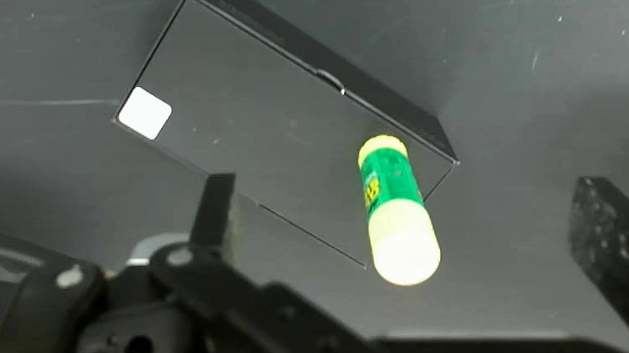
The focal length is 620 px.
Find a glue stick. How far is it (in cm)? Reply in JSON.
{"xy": [406, 251], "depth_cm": 27.9}
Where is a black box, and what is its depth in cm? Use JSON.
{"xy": [249, 99], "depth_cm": 37.9}
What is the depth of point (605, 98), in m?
0.449
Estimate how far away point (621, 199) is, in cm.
14.1
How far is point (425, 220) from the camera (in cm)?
29.7
